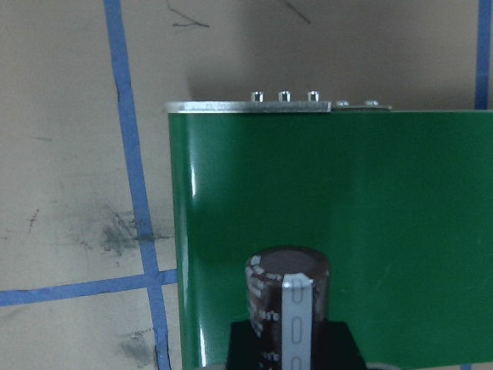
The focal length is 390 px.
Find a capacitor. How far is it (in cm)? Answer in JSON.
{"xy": [287, 276], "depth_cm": 13.5}
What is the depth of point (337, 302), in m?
0.222
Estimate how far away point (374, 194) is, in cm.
21.4
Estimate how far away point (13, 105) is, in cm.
24.5
